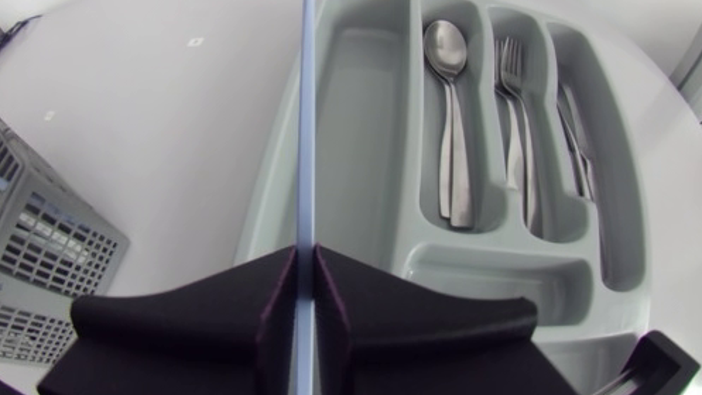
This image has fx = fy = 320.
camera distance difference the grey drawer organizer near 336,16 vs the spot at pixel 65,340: 12.0cm
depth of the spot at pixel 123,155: 24.4cm
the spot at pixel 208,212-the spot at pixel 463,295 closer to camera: the spot at pixel 463,295
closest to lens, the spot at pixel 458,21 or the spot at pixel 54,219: the spot at pixel 54,219
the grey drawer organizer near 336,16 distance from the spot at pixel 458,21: 12.0cm
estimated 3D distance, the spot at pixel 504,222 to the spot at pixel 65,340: 31.5cm
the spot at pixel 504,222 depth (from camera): 17.0cm
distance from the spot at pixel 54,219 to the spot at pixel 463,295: 25.6cm
